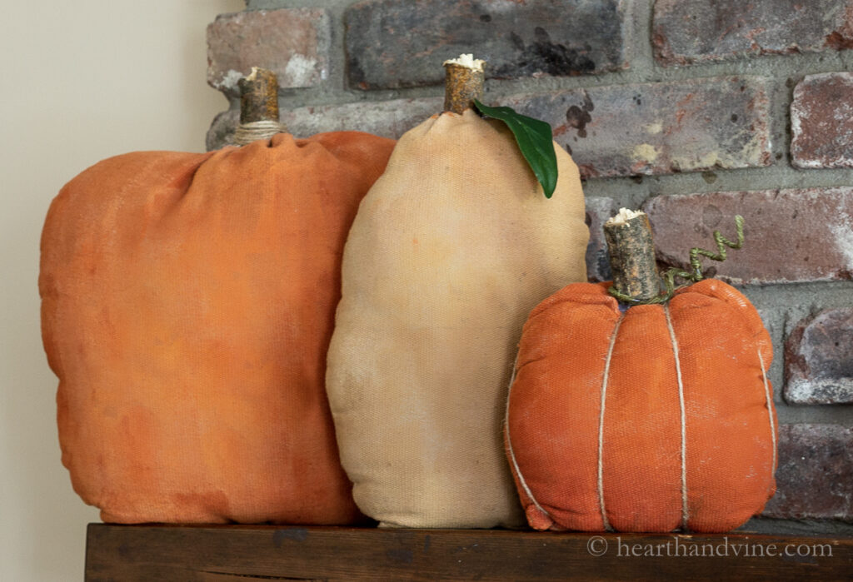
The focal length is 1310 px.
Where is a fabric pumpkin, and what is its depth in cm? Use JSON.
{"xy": [442, 320], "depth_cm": 76.8}
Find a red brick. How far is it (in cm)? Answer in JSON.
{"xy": [659, 125], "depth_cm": 92.2}
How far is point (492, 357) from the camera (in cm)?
77.0
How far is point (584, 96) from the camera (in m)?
0.94
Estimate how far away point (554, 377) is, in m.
0.70
